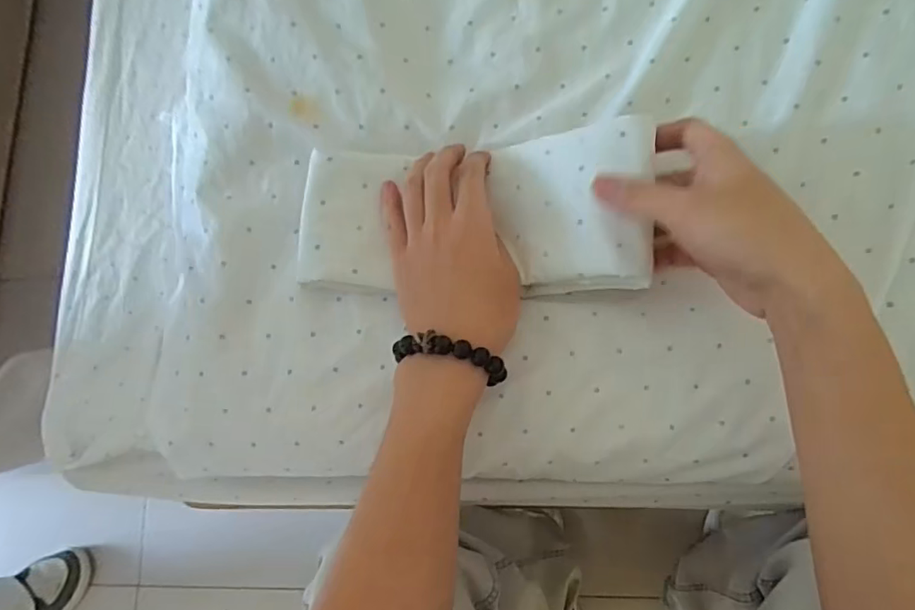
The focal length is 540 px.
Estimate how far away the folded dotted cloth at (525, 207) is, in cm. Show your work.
Edge pixels: (298, 236), (653, 236)
Physical size: about 24.6 cm
Size in pixels = 653 - 298 = 355 px
Distance = focal length * physical size / size in pixels = 540 * 24.6 / 355 = 37.4 cm
